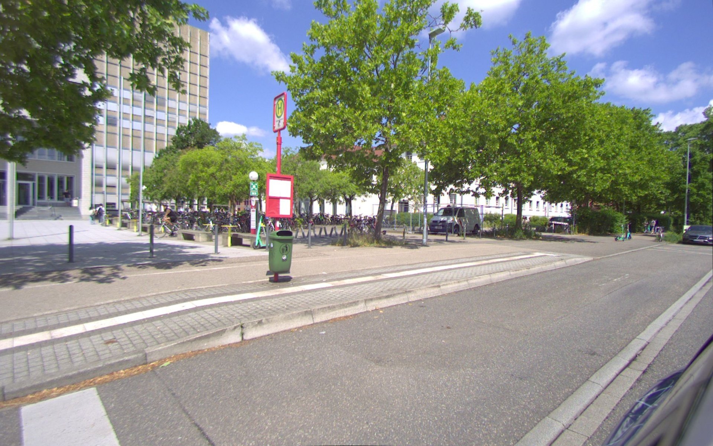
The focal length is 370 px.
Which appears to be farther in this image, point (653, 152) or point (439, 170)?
point (653, 152)

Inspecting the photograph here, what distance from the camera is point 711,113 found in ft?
149

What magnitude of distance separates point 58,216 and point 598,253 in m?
43.8

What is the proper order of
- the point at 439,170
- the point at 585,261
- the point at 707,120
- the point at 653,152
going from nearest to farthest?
1. the point at 585,261
2. the point at 439,170
3. the point at 653,152
4. the point at 707,120

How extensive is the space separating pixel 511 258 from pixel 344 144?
647 cm

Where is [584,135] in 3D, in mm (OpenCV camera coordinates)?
(12462, -4309, 19762)

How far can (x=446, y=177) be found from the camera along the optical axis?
79.0 ft

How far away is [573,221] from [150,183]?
37364mm

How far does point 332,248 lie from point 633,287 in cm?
814

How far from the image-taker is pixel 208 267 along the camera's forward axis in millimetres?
7842

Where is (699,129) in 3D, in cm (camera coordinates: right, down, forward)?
(4224, -1048, 4479)

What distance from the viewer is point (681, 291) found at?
795cm

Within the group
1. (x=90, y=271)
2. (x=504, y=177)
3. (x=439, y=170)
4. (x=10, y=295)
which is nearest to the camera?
(x=10, y=295)

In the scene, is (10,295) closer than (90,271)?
Yes

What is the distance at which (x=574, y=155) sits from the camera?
2005 centimetres

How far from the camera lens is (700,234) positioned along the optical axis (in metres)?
25.9

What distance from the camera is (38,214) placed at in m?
35.1

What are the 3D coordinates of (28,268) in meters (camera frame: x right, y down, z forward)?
(-6.47, 0.95, 7.39)

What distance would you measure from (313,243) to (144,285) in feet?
31.7

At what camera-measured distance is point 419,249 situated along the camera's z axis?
12740 mm

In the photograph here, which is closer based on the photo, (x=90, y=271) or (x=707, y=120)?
(x=90, y=271)

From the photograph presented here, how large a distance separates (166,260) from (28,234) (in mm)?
17984

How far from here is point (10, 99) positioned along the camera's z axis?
810 centimetres
